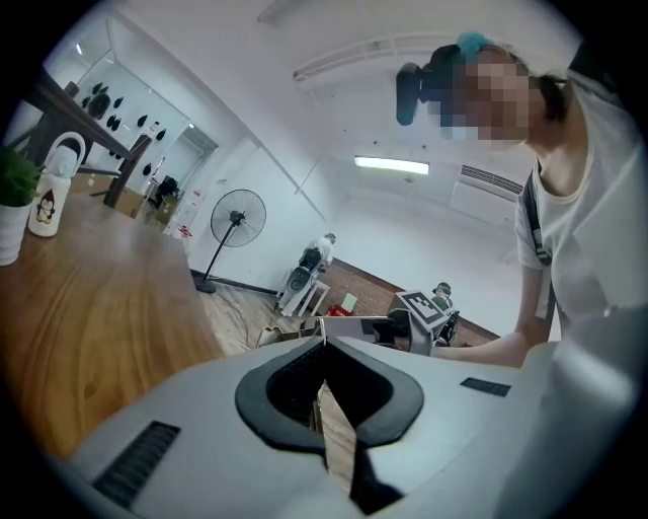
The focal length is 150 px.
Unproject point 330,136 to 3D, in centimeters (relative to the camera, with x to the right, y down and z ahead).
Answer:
(13.0, -251.9, 259.5)

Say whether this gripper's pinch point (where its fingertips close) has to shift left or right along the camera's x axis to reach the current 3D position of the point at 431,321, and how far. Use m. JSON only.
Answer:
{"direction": "right", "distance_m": 0.124}

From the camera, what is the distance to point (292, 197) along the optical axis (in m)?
2.708

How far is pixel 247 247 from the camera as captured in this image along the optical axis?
240.0cm

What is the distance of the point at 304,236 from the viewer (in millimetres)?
3360

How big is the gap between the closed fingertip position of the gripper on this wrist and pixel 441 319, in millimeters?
157

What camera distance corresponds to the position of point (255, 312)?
2044 millimetres

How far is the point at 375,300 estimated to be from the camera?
3.054 m

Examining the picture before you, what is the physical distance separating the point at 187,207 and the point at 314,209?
100.64 inches

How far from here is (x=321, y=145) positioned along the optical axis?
8.823 ft

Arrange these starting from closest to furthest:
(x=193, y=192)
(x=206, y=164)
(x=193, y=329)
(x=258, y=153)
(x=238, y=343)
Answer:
(x=193, y=329), (x=238, y=343), (x=258, y=153), (x=193, y=192), (x=206, y=164)

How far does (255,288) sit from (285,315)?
2.738 ft

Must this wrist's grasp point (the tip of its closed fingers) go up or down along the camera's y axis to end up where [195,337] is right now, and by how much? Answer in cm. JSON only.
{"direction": "down", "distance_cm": 10.4}

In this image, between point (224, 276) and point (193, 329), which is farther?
point (224, 276)

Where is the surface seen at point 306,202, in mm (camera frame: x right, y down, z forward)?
(-370, -1199, 3022)

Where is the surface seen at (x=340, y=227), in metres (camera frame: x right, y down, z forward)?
(0.421, -0.830, 3.814)

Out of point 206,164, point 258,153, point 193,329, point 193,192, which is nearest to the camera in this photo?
point 193,329

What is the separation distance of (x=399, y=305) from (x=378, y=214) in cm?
370.1

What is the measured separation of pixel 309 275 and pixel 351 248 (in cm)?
141.6

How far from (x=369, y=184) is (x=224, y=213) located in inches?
122.02

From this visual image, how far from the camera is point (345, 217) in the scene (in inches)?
150.97

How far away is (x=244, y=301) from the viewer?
2.169 metres

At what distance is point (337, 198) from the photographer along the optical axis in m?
3.723

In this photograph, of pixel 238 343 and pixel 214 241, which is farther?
pixel 214 241

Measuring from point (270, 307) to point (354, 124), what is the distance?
3.597 m

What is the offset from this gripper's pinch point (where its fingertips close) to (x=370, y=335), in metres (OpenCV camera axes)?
(0.042, 0.028, 0.042)

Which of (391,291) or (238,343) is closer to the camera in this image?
(238,343)
